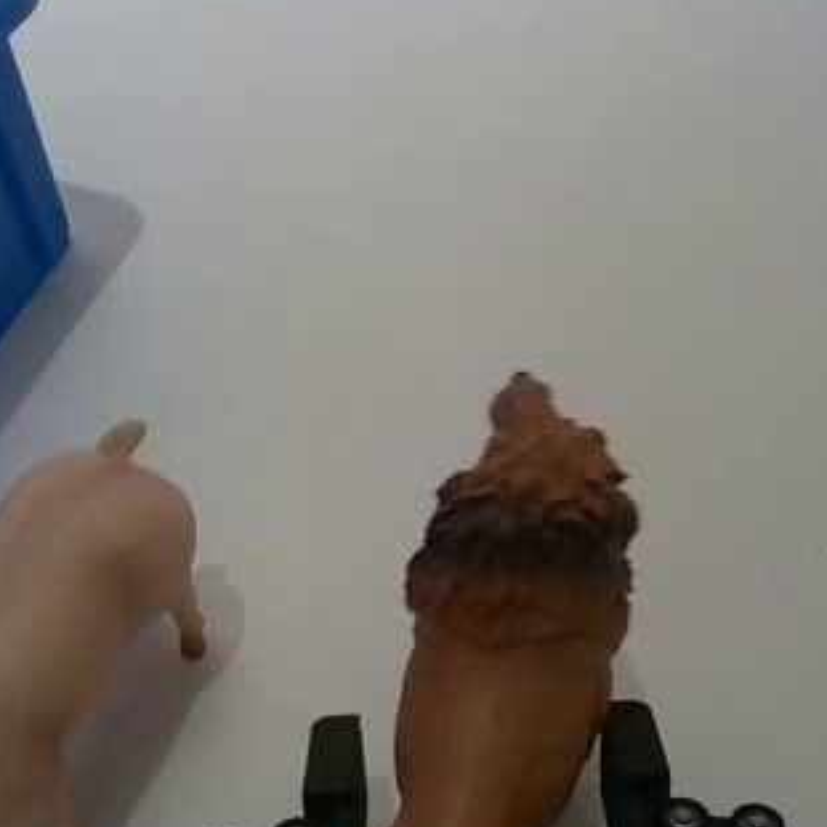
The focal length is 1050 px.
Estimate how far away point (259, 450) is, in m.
0.231
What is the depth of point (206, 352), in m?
0.249
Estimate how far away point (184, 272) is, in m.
0.266
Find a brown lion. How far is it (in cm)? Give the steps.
Location: (503, 652)
Endpoints: (408, 664), (611, 696)
Apparent size = sqrt((611 - 408)^2 + (696 - 664)^2) = 206 px
Physical size ≈ 3.0 cm
Distance = focal length * physical size / apparent size = 1050 * 3.0 / 206 = 15.3 cm
